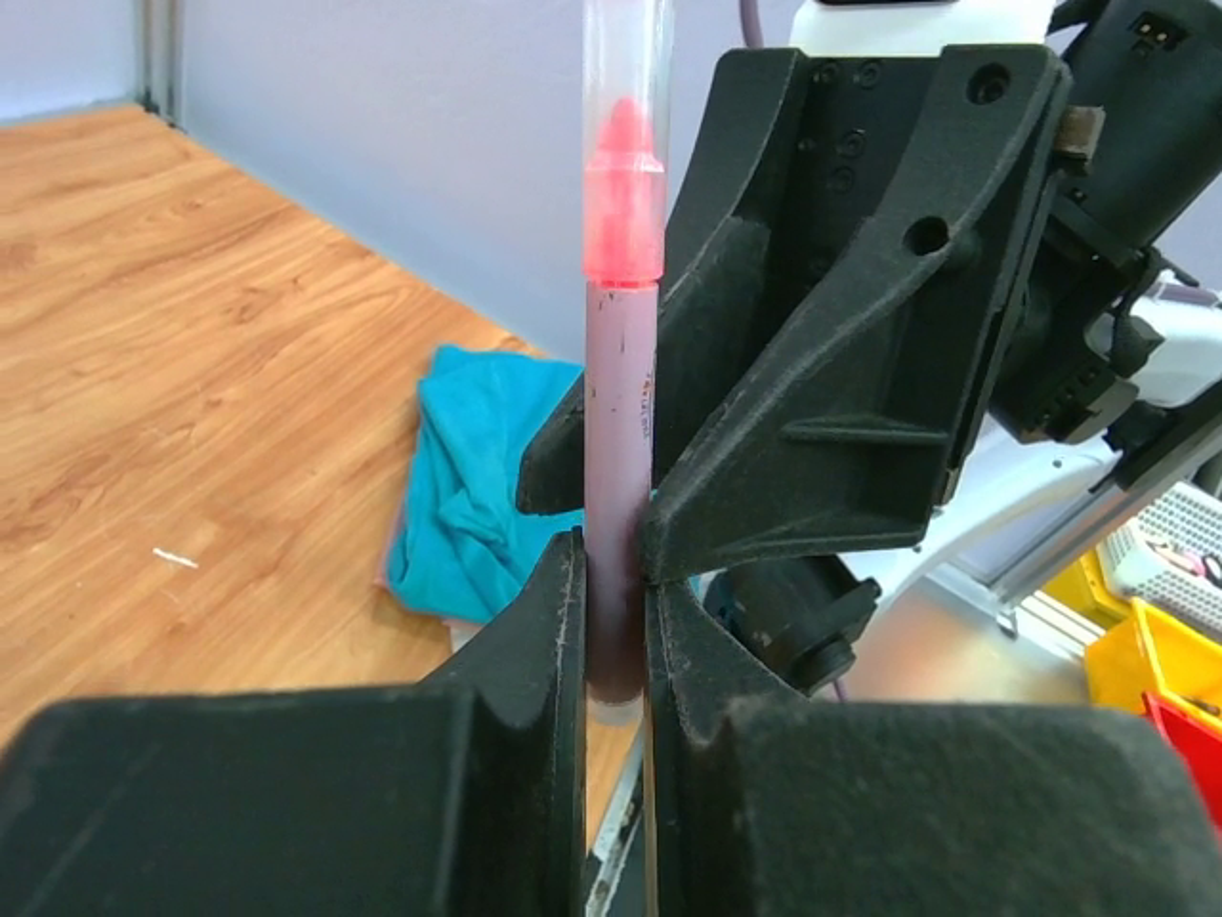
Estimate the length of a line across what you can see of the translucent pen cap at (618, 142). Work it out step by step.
Actual size ≈ 1.1 cm
Opposite edges: (585, 142), (667, 143)
Size in pixels = √((667 - 585)² + (143 - 142)²) = 82 px
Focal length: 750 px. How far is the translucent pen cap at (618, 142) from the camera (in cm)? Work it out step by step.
Depth = focal length · actual size / size in pixels = 750 · 1.1 / 82 = 10.1 cm
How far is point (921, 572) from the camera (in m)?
0.452
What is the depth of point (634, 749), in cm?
47.3
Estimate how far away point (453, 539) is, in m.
0.494
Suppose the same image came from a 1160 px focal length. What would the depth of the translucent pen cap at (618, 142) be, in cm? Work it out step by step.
Depth = focal length · actual size / size in pixels = 1160 · 1.1 / 82 = 15.6 cm
